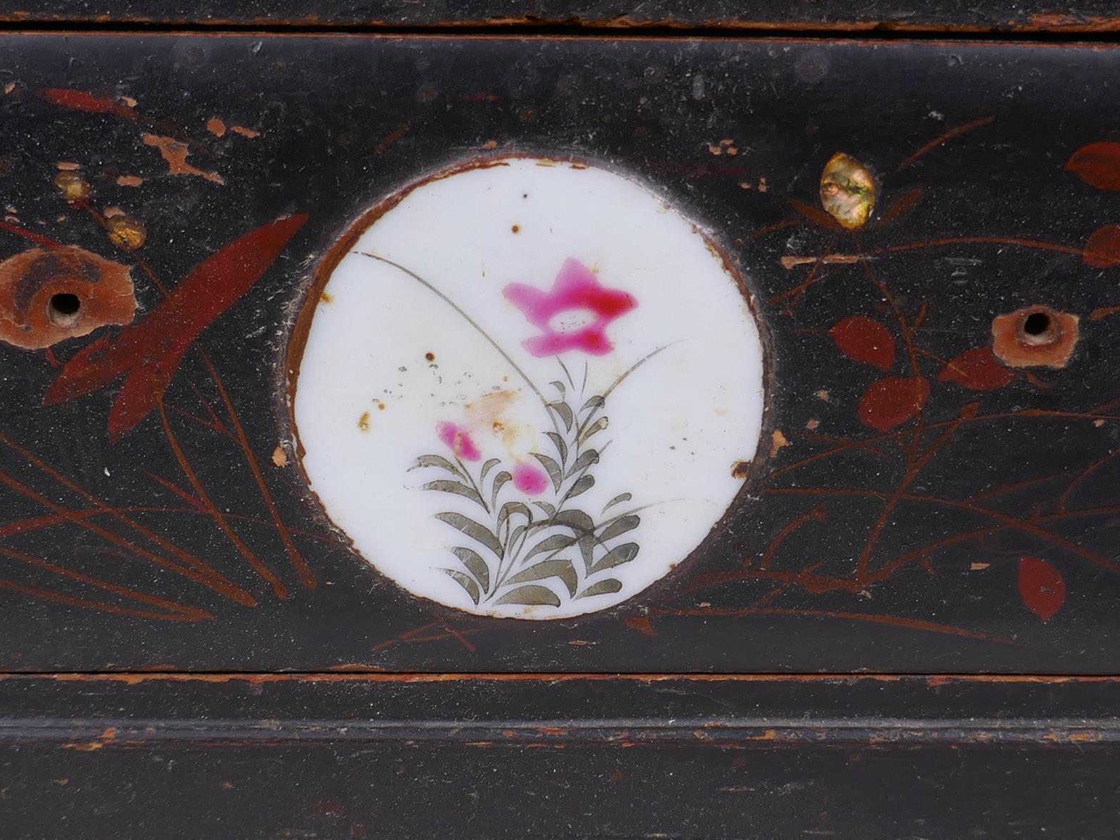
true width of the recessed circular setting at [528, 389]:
60 millimeters
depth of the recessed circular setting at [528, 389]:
137 millimeters
